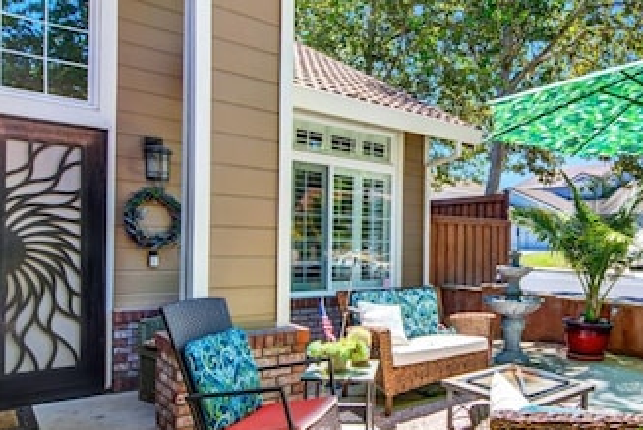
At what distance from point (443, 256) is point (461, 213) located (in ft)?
4.19

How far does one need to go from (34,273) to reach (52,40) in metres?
2.04

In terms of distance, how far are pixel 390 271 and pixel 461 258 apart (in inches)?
53.0

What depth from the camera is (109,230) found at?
17.9 ft

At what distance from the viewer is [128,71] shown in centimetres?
563

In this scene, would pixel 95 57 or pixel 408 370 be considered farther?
pixel 95 57

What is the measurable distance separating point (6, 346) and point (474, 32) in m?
8.98

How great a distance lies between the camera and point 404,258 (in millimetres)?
7167

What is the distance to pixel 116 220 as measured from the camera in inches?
216

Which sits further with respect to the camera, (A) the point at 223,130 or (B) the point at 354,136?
(B) the point at 354,136

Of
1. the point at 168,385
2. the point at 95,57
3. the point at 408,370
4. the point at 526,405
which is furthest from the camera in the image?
the point at 95,57

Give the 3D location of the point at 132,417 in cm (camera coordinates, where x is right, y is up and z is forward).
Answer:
(-144, -163, 459)

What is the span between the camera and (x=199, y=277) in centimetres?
376

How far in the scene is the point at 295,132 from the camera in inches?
253

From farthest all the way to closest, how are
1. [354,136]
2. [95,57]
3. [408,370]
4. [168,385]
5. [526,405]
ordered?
[354,136] > [95,57] > [408,370] > [168,385] > [526,405]

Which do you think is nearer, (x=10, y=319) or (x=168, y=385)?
(x=168, y=385)

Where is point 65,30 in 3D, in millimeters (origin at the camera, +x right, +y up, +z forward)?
(-2161, 1613, 5473)

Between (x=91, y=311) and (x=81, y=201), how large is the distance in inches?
39.0

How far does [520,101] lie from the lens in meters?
3.79

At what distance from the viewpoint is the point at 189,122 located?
3824 mm

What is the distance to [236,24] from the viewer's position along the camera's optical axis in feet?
13.2

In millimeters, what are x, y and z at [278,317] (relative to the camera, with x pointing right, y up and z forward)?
(-280, -766, 4076)

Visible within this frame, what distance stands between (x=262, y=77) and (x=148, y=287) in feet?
8.52
